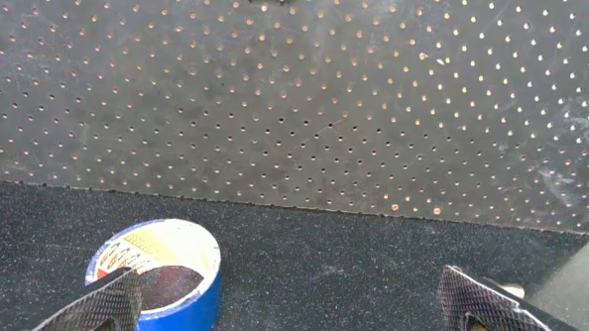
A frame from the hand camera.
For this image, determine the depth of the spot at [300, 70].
0.316 meters

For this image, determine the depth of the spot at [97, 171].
0.363 meters

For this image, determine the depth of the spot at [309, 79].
0.320 meters

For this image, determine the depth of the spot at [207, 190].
0.372 meters

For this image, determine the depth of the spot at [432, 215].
0.385 meters

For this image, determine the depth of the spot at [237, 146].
0.349 meters

